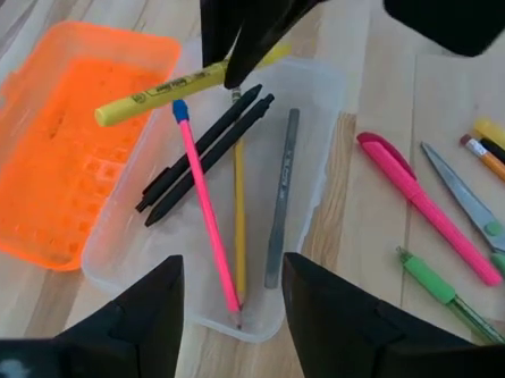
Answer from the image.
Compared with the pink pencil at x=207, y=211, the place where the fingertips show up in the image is lower.
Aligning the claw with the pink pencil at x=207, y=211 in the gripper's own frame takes 0.01m left and 0.04m down.
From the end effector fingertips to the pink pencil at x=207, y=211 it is 0.15m.
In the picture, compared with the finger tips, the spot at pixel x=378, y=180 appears higher.
